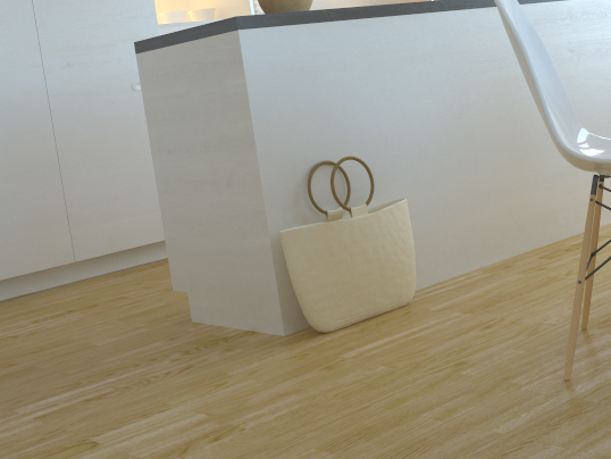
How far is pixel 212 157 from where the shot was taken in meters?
3.12

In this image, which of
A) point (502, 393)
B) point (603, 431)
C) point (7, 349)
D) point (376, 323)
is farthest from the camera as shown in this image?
point (7, 349)

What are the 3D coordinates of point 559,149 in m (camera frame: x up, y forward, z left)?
(0.17, 2.16, -0.55)

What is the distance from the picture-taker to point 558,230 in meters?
3.83

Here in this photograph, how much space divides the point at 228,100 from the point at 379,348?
2.85 ft

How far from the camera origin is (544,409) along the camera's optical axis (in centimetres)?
206

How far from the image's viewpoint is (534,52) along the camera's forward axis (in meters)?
2.40

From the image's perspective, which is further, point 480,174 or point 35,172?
point 35,172

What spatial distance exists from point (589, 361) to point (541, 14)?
6.04 feet

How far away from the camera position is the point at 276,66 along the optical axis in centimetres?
298

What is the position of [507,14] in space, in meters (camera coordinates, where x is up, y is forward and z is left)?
(0.47, 2.17, -0.44)

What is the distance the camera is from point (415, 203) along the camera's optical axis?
11.0 ft

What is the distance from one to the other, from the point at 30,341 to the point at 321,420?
1616 millimetres

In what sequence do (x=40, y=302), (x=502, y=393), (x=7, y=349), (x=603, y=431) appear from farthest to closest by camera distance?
(x=40, y=302) → (x=7, y=349) → (x=502, y=393) → (x=603, y=431)

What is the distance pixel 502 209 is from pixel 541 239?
0.25 meters

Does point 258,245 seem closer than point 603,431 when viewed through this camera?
No

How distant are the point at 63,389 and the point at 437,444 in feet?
4.10

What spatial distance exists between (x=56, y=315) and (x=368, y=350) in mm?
1630

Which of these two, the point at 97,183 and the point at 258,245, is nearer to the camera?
the point at 258,245

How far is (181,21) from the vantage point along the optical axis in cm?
516

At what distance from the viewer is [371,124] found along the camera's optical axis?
3.22m

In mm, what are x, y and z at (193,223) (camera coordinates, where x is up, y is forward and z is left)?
(22, 3285, 361)

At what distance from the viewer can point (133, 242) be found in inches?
186
